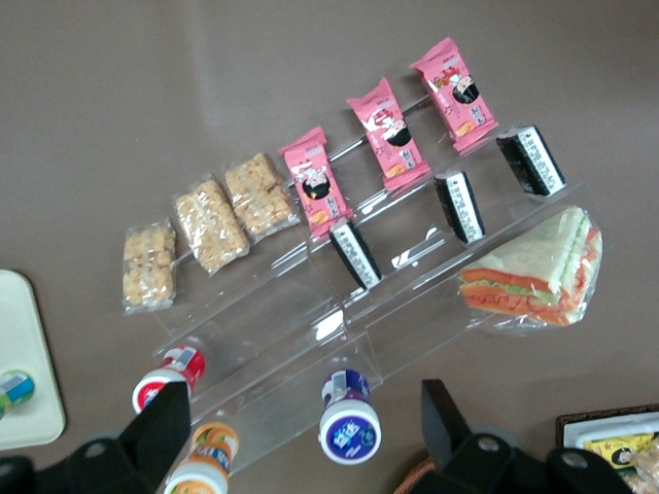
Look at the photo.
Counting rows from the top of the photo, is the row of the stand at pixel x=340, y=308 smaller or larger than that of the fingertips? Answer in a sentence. The row number is smaller for the stand at pixel x=340, y=308.
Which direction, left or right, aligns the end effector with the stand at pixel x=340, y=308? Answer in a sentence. To grasp the stand at pixel x=340, y=308, the jaws have to slide right.
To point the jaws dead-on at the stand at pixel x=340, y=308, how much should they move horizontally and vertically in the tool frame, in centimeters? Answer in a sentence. The sideways and vertical offset from the gripper's axis to the stand at pixel x=340, y=308 is 1.6 centimetres right and 8.7 centimetres down.
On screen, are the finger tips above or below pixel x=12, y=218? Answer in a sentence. In the photo, the finger tips are below pixel x=12, y=218.
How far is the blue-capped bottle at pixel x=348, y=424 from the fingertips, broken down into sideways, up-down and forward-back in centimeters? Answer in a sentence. In gripper coordinates, the offset from the fingertips to the blue-capped bottle at pixel x=348, y=424 is 2.2 centimetres right, 12.8 centimetres down and 18.0 centimetres forward.
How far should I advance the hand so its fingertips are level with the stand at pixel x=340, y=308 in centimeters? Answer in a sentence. Depth-wise, along the approach, the stand at pixel x=340, y=308 lies in front of the fingers by 40.8 centimetres.
